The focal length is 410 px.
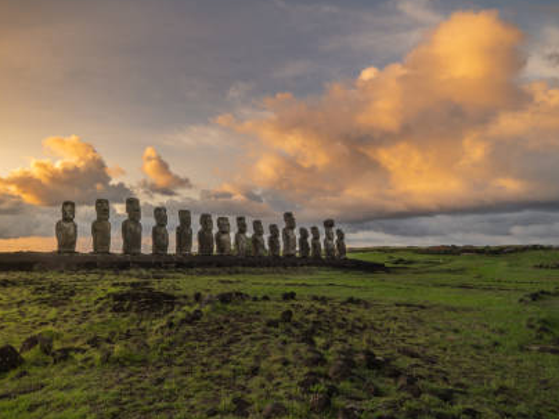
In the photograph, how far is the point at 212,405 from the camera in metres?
5.33

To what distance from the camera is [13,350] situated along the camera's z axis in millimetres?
6415

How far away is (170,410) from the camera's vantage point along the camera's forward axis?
5178mm

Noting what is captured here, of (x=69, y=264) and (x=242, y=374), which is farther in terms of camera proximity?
(x=69, y=264)

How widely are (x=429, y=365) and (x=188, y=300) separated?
725 centimetres

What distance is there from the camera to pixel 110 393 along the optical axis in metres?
5.52

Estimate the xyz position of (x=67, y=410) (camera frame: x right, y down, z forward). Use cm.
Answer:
(-266, 252, 498)

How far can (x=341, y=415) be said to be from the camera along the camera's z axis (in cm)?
498

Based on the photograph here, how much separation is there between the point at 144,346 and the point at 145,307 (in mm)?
3340

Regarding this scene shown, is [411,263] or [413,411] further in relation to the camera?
[411,263]

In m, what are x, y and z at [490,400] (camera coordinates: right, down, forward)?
(3.04, 2.79, 6.19)

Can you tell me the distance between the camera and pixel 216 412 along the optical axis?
5142 millimetres

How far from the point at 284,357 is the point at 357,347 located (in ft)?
6.19

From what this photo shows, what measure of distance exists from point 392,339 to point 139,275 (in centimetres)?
1536

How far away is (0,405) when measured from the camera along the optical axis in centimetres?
504

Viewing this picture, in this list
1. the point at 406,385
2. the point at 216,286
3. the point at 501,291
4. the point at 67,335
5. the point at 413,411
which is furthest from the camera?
the point at 501,291

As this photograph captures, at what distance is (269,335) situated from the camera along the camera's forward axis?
897 centimetres

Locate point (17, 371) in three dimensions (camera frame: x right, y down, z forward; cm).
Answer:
(-409, 254, 615)

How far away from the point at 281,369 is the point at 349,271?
3224 cm

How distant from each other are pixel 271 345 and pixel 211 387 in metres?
2.40

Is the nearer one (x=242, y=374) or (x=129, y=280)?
(x=242, y=374)

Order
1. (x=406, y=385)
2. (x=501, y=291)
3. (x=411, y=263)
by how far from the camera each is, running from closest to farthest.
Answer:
(x=406, y=385) < (x=501, y=291) < (x=411, y=263)

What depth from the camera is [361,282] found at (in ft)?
81.3
